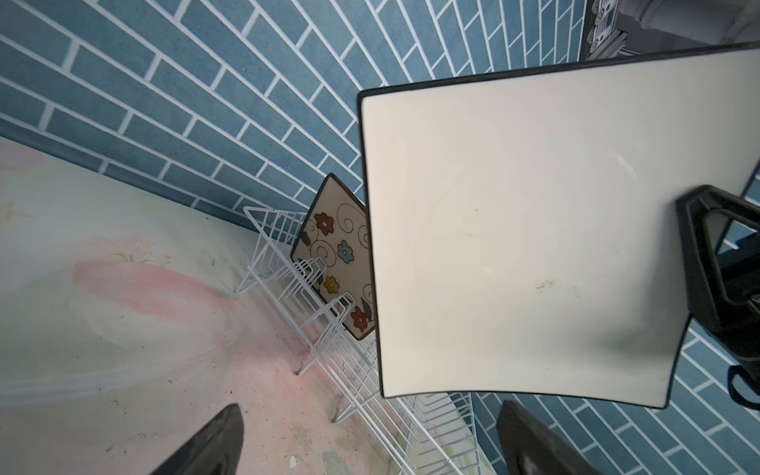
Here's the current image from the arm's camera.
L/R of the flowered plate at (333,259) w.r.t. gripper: left
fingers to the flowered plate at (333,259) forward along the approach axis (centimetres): 36.7
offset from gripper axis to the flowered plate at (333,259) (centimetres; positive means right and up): -6.1, -12.8
